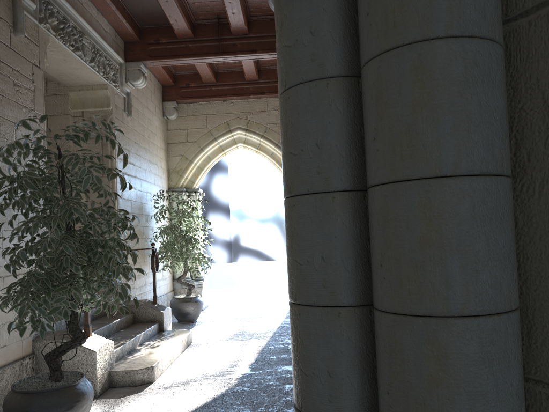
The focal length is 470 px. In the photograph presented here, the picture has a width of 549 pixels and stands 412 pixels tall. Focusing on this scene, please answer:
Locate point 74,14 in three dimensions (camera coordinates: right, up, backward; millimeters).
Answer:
(-1629, 1735, -3865)

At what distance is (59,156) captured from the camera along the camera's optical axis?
2.35m

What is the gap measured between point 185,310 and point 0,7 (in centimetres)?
362

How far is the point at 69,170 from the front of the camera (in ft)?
8.10

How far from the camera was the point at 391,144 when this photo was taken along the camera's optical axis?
32.9 inches

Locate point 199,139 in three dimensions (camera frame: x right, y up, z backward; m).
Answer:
(-1.06, 1.25, -6.71)

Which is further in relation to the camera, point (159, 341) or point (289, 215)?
point (159, 341)

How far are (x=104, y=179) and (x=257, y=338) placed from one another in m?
2.16

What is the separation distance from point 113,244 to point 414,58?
205 cm

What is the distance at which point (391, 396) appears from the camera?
854 mm

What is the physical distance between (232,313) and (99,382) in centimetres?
330

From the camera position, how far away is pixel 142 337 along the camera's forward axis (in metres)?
4.09

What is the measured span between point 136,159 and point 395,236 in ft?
16.2

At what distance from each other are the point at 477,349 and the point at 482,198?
0.25 m

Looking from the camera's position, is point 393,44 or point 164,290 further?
point 164,290

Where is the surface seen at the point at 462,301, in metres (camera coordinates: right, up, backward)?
(0.31, -0.12, -0.78)

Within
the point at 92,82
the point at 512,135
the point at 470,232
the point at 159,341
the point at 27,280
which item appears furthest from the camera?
the point at 92,82

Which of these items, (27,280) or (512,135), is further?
(27,280)

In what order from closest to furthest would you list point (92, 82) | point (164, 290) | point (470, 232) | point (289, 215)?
1. point (470, 232)
2. point (289, 215)
3. point (92, 82)
4. point (164, 290)

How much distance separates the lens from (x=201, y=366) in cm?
369

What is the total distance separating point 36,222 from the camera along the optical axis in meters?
2.09

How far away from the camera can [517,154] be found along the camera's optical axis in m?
0.90

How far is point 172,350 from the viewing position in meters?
3.86
